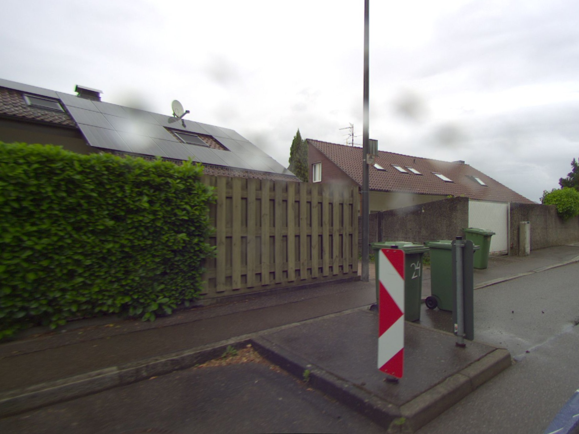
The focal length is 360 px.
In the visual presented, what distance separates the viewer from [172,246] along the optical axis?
4887mm

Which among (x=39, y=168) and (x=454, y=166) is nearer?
(x=39, y=168)

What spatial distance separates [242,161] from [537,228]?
11601 mm

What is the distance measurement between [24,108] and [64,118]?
3.22ft

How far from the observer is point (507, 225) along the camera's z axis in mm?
12561

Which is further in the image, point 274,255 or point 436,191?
point 436,191

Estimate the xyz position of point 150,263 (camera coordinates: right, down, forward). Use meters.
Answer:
(-1.80, 0.58, 4.72)

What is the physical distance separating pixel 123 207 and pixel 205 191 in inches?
45.4

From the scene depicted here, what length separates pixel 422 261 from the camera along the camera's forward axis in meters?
4.95

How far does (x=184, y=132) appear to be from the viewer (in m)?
14.8

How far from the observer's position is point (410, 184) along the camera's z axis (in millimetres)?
22618

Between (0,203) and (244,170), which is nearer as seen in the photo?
(0,203)

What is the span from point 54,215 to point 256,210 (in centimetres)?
277

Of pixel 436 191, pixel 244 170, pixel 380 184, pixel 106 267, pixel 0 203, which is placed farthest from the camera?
pixel 436 191

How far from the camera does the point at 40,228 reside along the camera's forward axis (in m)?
4.00

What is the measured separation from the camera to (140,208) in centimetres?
467

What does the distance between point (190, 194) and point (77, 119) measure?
8291 mm

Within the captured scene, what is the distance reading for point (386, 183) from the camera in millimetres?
21322

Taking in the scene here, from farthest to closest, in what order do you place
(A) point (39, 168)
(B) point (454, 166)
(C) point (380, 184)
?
(B) point (454, 166) > (C) point (380, 184) > (A) point (39, 168)

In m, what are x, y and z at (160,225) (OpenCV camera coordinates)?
(-1.70, 0.11, 4.80)

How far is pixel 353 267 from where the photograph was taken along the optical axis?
7.28 meters

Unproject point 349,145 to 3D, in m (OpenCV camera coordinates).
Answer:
(4.45, -5.12, 26.50)

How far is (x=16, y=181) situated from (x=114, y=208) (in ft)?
3.27
